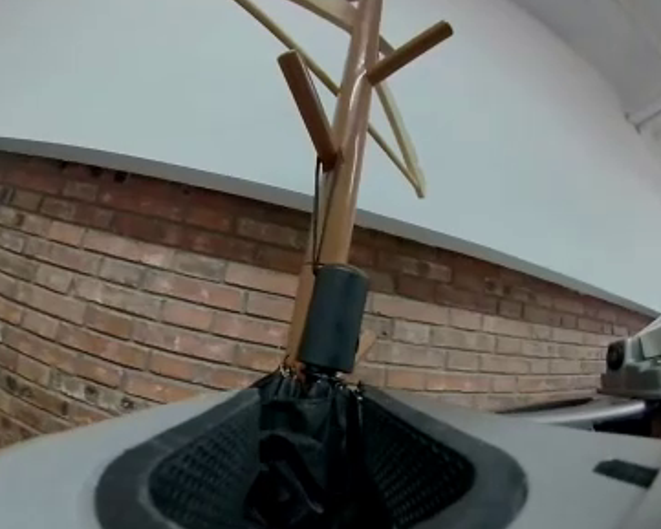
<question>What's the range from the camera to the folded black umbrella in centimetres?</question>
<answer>9.5</answer>
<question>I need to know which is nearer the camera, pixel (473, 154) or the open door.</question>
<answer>no open door visible</answer>
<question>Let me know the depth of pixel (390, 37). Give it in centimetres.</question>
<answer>70.5</answer>
